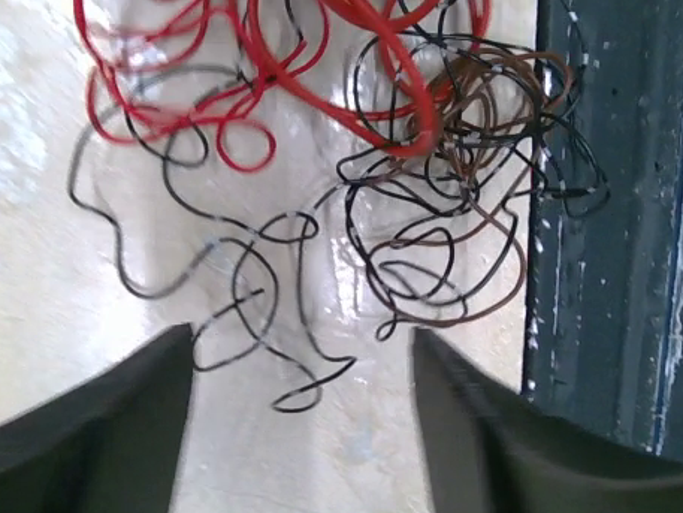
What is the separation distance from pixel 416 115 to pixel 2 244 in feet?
0.482

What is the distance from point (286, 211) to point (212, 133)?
0.037 meters

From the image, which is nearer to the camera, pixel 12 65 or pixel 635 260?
pixel 12 65

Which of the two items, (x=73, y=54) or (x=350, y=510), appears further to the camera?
(x=350, y=510)

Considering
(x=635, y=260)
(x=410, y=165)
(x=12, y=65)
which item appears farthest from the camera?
(x=635, y=260)

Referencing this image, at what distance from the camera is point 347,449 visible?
23.2 centimetres

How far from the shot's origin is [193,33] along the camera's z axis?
0.187 meters

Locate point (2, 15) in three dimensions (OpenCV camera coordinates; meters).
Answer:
(-0.104, -0.074, 0.174)

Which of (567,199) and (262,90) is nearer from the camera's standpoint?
(262,90)

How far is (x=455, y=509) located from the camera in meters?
0.100

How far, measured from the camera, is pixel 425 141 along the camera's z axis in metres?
0.209

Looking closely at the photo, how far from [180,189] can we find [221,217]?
0.056 feet

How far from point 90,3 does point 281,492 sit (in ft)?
0.618

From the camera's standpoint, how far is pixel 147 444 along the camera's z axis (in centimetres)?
10.7

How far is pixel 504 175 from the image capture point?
0.721ft

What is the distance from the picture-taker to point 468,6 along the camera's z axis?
20.3 cm

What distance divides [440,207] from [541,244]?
4.5cm

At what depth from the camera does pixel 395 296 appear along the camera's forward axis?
22.2 cm

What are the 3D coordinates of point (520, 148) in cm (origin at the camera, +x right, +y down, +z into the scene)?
(6.7, -4.0, 21.8)

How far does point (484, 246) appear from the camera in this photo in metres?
0.225

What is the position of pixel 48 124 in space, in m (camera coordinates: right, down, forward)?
(-0.094, -0.042, 0.184)

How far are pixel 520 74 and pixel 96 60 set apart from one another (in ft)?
0.481

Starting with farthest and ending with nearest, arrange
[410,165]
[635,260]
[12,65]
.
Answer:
[635,260]
[410,165]
[12,65]
